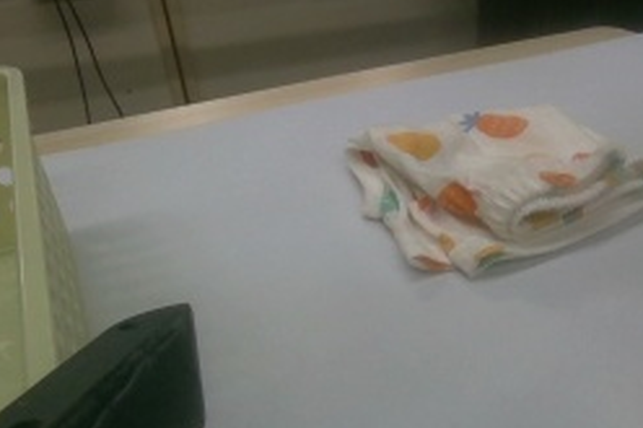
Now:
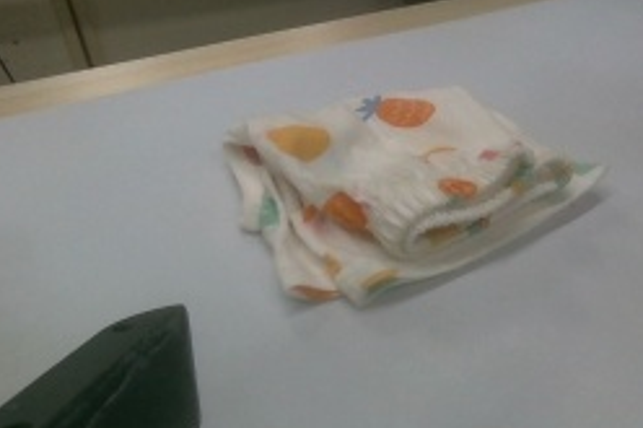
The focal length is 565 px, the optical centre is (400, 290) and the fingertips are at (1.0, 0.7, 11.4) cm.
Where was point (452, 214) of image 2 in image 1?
[553, 200]
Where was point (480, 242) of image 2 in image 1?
[575, 230]
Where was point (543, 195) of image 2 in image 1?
[631, 191]
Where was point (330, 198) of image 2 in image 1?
[444, 188]
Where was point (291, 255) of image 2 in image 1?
[411, 233]
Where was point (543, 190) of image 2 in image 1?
[631, 186]
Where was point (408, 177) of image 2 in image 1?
[512, 171]
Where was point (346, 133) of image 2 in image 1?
[451, 141]
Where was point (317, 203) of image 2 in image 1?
[432, 193]
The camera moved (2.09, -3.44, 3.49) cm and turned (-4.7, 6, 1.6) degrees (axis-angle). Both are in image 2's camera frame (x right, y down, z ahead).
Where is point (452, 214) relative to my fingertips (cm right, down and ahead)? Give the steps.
Same point in image 1: (553, 200)
Lens distortion: small
With the camera's turn undone = (553, 200) rotated by (4.7, -6, -1.6) degrees = (490, 151)
Parallax in y = 151 − 214 = -63 px
Pixels from centre = 151 − 290 = -139 px
Depth = (focal length × move down − pixels from centre × move ahead) / parallax = (565 × (-3.44) − (-139) × 3.49) / (-63) = (-1943.6 − (-485.11)) / (-63) = -1458.49 / (-63) = 23.2 cm
Right of the camera = (x − centre x) × depth / focal length = (452 − 400) × 23.2 / 565 = 2.1 cm
Down from the camera = (y − centre y) × depth / focal length = (214 − 290) × 23.2 / 565 = -3.1 cm
Offset = (right, down, depth) − fingertips = (2.1, -3.1, 23.2) − (1.0, 0.7, 11.4) = (1.1, -3.8, 11.8) cm
Would closing now pinch that exact spot? no
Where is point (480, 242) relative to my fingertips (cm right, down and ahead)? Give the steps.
Same point in image 1: (575, 230)
Lens distortion: small
With the camera's turn undone = (575, 230) rotated by (4.7, -6, -1.6) degrees = (511, 181)
Parallax in y = 181 − 242 = -61 px
Pixels from centre = 181 − 290 = -109 px
Depth = (focal length × move down − pixels from centre × move ahead) / parallax = (565 × (-3.44) − (-109) × 3.49) / (-61) = (-1943.6 − (-380.41)) / (-61) = -1563.19 / (-61) = 25.6 cm
Right of the camera = (x − centre x) × depth / focal length = (480 − 400) × 25.6 / 565 = 3.6 cm
Down from the camera = (y − centre y) × depth / focal length = (242 − 290) × 25.6 / 565 = -2.2 cm
Offset = (right, down, depth) − fingertips = (3.6, -2.2, 25.6) − (1.0, 0.7, 11.4) = (2.6, -2.9, 14.2) cm
Would closing now pinch that exact spot? no
